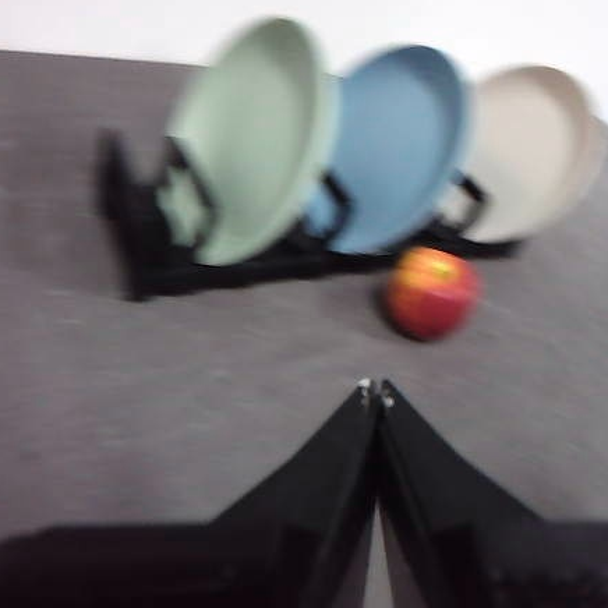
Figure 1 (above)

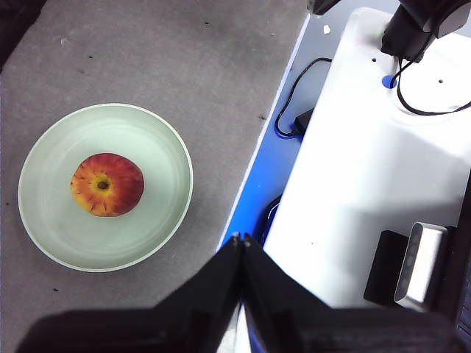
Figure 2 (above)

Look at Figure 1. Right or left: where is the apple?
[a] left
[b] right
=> b
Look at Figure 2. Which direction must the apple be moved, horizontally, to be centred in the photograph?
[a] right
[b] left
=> a
